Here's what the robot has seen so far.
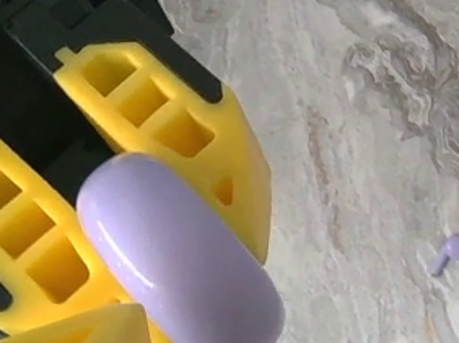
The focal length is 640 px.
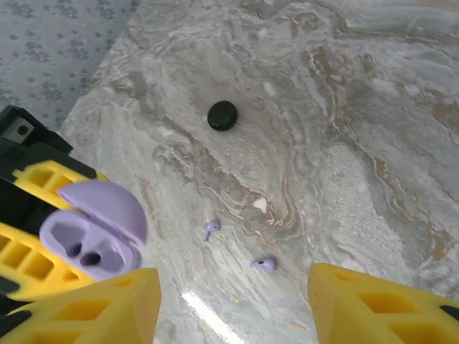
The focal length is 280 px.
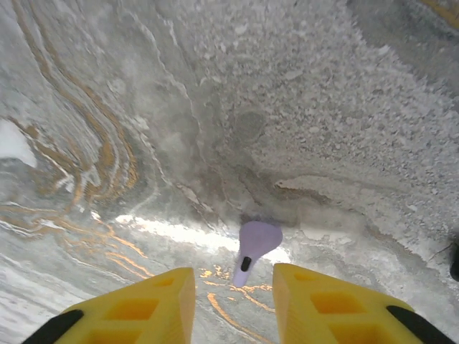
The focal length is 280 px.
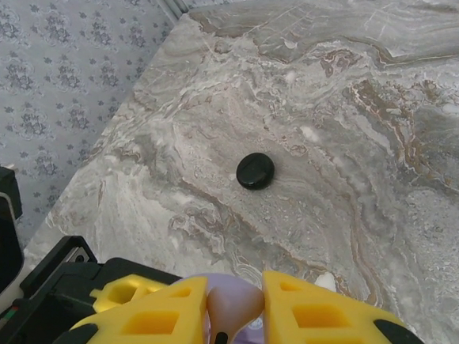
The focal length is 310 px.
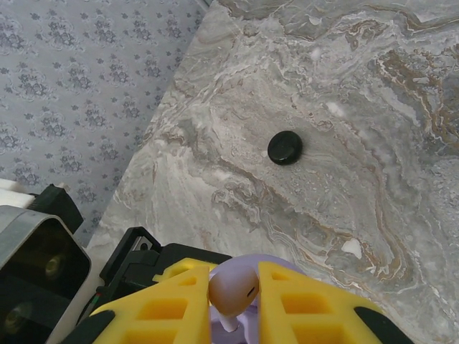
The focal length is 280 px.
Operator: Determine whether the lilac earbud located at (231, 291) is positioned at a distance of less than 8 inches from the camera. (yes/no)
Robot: yes
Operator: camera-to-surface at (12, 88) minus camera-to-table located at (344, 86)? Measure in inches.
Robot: ~5.8 inches
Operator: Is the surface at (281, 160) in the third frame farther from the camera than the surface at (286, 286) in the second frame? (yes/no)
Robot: no
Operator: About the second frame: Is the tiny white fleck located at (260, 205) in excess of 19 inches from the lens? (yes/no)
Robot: no
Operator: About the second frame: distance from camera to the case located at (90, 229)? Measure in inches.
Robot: ~5.1 inches
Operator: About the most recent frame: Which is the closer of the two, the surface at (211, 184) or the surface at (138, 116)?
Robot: the surface at (211, 184)
